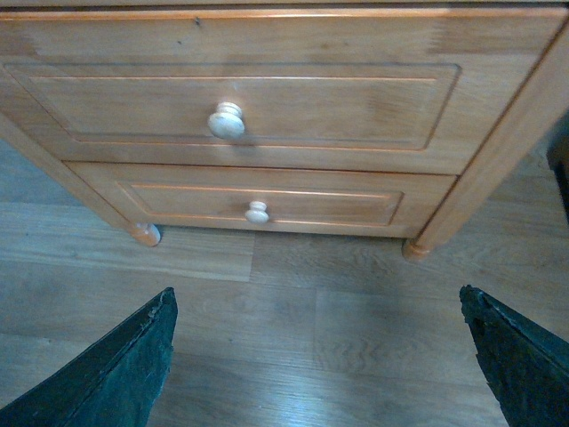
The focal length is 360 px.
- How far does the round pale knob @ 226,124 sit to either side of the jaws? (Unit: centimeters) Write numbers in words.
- left by five centimetres
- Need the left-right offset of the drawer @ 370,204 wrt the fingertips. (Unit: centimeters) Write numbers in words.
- right by eight centimetres
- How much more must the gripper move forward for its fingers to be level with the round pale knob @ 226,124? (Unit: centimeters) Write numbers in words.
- eighteen centimetres
